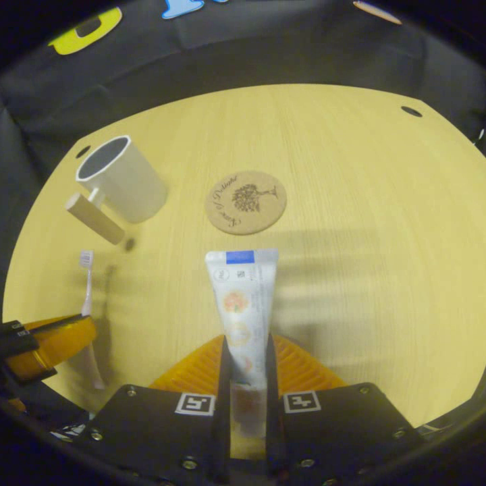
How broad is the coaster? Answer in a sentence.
The real width of the coaster is roughly 92 millimeters.

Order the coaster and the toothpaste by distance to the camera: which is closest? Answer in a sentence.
Weighing the coaster against the toothpaste for camera distance, the nearer is the toothpaste.

